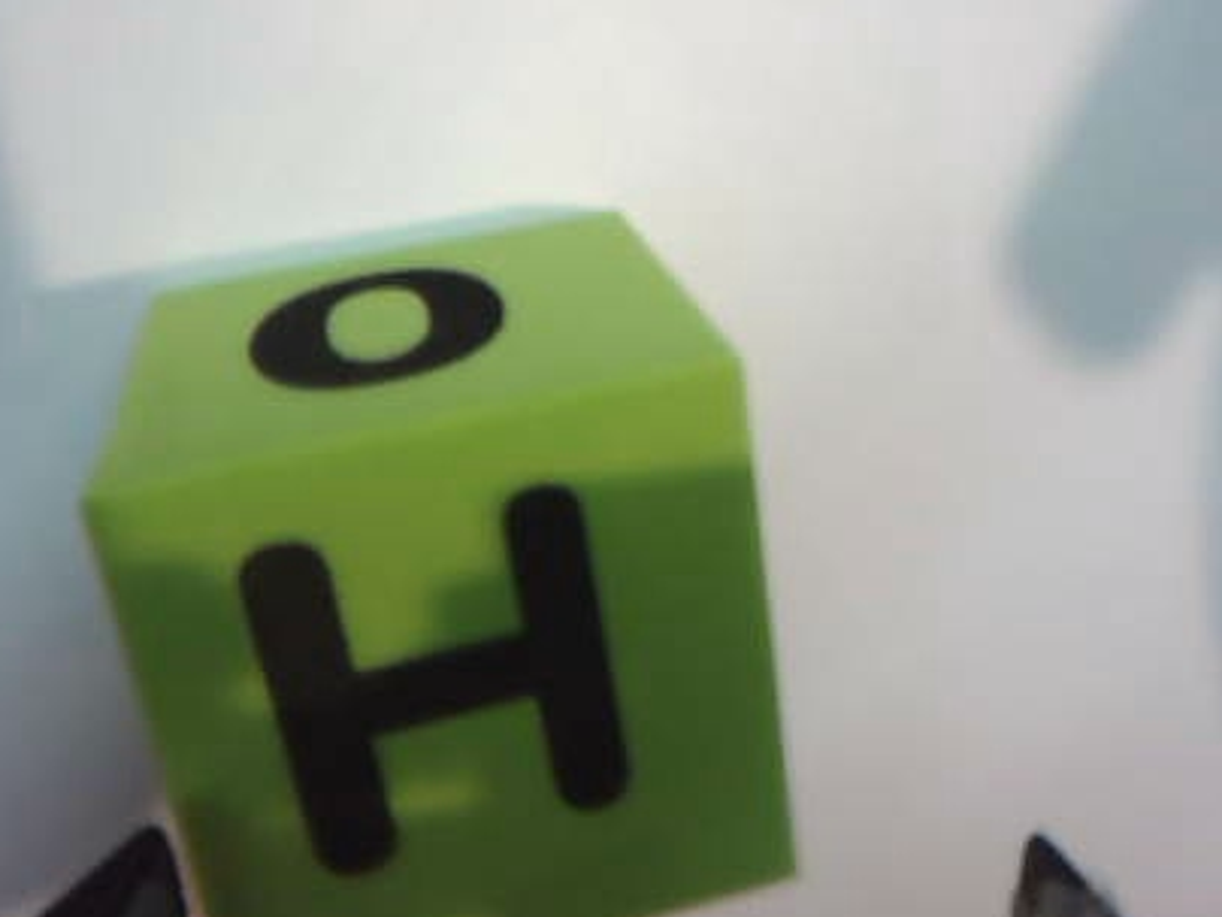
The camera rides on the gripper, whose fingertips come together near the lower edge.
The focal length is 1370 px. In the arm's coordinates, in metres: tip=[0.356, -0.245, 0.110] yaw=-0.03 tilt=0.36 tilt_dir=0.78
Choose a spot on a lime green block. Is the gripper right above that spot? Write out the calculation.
Lime green block: pixel (379, 476)
Going straight down, the gripper lands at: (549, 724)
Gap right in the picture: about -0.013 m
Gap up in the picture: about 0.024 m
Picture right, in the arm's axes = (cos(yaw), sin(yaw)) = (cos(-0.03), sin(-0.03)) = (1.000, -0.030)
Picture up, in the arm's axes = (-sin(yaw), cos(yaw)) = (0.030, 1.000)
Move = gap right * picture right + gap up * picture up = -0.013 * (1.000, -0.030) + 0.024 * (0.030, 1.000) = (-0.012, 0.024) m
New position = tip + move = (0.356, -0.245) + (-0.012, 0.024) = (0.344, -0.221) m
Distance to move = sqrt((-0.012)^2 + 0.024^2) = 0.027 m
Lined up (within 0.02 m)? 0.027 >= 0.02, so no
